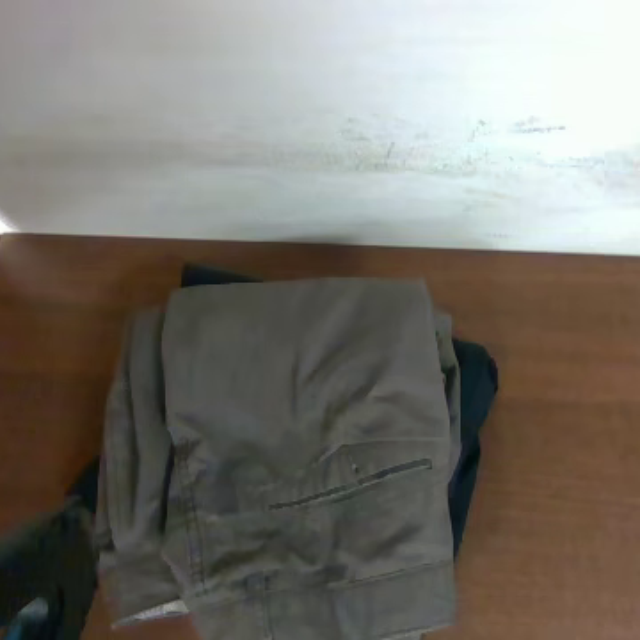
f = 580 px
Sideways, where's the shorts at 297,443 compared to the fingertips (cm)?
5.9 cm left.
How far does the TCP still need to travel forward to reach the level of the shorts at 297,443 (cm)?
About 26.6 cm.
